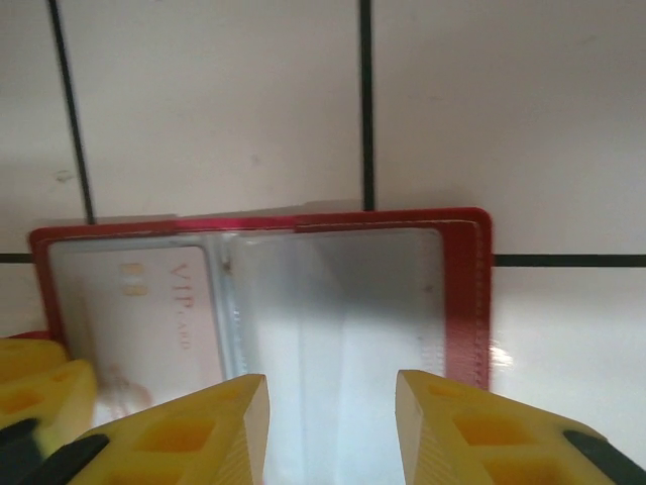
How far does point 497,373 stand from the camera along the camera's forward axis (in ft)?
0.423

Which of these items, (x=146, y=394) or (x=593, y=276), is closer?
(x=593, y=276)

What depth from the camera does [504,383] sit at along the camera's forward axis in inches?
5.08

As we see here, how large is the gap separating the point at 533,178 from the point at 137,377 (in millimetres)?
148

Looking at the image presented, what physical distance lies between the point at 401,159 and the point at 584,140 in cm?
5.0

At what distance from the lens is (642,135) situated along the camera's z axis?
106 mm

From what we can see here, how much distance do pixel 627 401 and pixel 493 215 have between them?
73 mm

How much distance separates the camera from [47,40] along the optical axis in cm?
13.0

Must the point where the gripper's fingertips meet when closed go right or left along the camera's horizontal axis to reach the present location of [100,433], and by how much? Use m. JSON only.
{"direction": "left", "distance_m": 0.039}

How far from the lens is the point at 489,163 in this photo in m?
0.115

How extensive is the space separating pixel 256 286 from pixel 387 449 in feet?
0.230

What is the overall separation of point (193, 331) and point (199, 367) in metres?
0.013

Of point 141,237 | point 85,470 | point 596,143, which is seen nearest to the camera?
point 85,470

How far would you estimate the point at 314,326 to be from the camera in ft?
0.420

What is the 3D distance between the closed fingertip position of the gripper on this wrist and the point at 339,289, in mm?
38

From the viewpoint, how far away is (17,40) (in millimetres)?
132

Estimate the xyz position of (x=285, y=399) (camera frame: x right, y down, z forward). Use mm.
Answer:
(-13, 52, 136)

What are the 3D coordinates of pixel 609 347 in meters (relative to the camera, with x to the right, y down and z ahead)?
(0.088, 0.031, 0.121)

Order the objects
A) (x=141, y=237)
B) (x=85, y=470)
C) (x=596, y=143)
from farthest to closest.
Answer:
1. (x=141, y=237)
2. (x=596, y=143)
3. (x=85, y=470)

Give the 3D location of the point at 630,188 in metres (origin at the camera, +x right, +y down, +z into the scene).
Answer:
(0.086, -0.016, 0.110)

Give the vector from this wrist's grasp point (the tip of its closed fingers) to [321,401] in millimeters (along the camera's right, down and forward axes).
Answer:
(-2, 18, 41)

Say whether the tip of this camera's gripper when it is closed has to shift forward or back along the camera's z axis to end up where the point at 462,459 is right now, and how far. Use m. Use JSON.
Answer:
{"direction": "back", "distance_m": 0.037}

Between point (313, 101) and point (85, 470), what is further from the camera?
point (313, 101)

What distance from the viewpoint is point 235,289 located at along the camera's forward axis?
5.13 inches

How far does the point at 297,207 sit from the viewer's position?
0.419ft

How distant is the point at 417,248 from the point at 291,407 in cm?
7.0
